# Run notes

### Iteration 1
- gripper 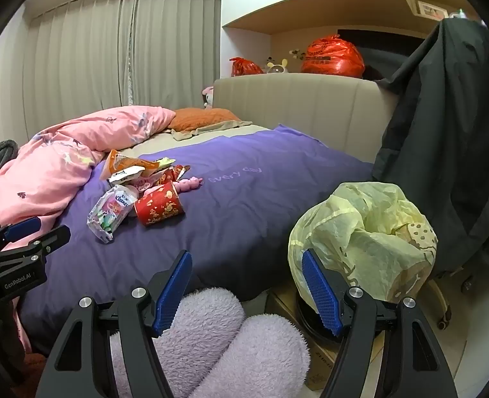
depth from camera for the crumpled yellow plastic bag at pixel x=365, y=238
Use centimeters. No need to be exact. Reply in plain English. Relative to the camera, the crumpled yellow plastic bag at pixel x=365, y=238 sits at a depth of 21 cm.
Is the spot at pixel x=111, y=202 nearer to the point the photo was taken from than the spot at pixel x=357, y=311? No
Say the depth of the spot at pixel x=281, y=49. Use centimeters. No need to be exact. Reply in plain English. From where the picture was taken, the spot at pixel x=281, y=49 is about 148 cm away.

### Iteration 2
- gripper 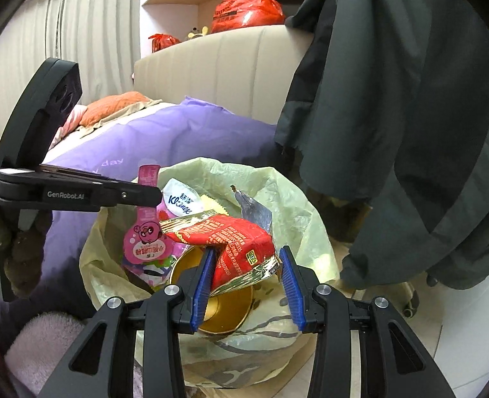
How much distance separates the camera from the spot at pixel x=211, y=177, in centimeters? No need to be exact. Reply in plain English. The camera depth at the spot at pixel x=211, y=177 is 22 cm.
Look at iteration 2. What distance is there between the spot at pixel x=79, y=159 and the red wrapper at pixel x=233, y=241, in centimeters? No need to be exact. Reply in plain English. The 3D distance between the spot at pixel x=79, y=159 and the red wrapper at pixel x=233, y=241 comes to 62 cm.
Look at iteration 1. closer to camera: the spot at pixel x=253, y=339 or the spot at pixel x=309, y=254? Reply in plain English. Weighing the spot at pixel x=253, y=339 against the spot at pixel x=309, y=254 for camera distance, the nearer is the spot at pixel x=309, y=254.
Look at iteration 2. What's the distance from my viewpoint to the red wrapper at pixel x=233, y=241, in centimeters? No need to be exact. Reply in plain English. From the lens, the red wrapper at pixel x=233, y=241 is about 11 cm away.
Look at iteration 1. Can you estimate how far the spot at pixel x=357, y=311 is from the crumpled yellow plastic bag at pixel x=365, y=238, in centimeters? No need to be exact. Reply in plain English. The direct distance between the crumpled yellow plastic bag at pixel x=365, y=238 and the spot at pixel x=357, y=311 works out to 19 cm.
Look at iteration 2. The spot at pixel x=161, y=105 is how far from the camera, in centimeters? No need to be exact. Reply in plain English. The distance from the camera to the spot at pixel x=161, y=105 is 85 cm.
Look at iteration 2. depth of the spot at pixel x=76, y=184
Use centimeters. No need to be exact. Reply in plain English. The distance between the lens and the spot at pixel x=76, y=184 is 8 cm.
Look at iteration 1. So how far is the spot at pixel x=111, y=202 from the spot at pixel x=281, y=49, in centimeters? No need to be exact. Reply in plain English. Measured in 3D, the distance from the spot at pixel x=111, y=202 to the spot at pixel x=281, y=49 is 195 cm.
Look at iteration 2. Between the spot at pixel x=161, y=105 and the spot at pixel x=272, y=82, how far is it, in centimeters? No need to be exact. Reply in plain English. The estimated distance from the spot at pixel x=161, y=105 to the spot at pixel x=272, y=82 is 62 cm.
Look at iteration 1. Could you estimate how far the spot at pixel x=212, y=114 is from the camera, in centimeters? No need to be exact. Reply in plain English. Relative to the camera, the spot at pixel x=212, y=114 sits at a depth of 104 cm.
